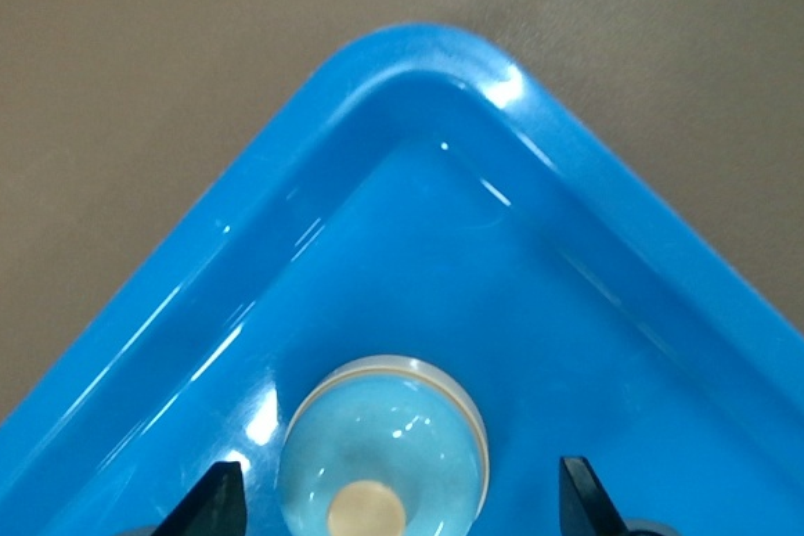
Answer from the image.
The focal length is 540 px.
> How far are the tips of the gripper jaws from the orange button located at column 366, row 520?
approximately 3.2 centimeters
